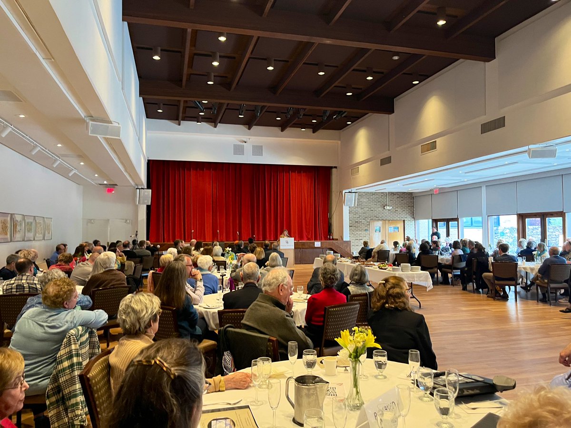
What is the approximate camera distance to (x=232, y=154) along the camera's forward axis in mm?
17500

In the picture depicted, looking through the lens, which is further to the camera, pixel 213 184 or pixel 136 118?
pixel 213 184

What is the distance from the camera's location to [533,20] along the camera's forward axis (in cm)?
816

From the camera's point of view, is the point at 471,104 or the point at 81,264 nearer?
the point at 81,264

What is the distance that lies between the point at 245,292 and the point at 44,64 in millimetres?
3186

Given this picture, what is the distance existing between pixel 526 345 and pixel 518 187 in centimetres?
1107

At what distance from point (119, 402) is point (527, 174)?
16431 mm

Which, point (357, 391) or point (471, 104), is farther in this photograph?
point (471, 104)

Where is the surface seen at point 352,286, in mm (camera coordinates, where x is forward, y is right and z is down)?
(5555, 874, 949)

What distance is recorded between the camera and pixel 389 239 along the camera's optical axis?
2125 centimetres

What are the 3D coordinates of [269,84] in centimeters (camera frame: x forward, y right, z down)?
(1227, -46, -371)

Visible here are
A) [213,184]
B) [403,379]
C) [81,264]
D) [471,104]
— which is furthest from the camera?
[213,184]

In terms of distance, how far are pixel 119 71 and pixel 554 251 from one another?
9.16m

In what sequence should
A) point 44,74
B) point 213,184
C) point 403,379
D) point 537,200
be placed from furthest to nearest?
point 213,184 → point 537,200 → point 44,74 → point 403,379

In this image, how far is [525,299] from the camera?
963 centimetres

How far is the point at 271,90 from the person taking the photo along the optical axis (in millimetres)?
12602

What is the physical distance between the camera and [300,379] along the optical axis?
1.74 m

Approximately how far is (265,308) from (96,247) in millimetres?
8091

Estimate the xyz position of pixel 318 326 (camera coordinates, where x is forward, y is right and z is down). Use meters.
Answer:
(4.28, 0.33, 1.13)

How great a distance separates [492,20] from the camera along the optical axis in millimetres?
8305

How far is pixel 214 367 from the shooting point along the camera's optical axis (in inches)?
178

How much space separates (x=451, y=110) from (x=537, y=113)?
8.83 feet

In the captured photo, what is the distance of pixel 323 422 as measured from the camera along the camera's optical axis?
1.57 meters
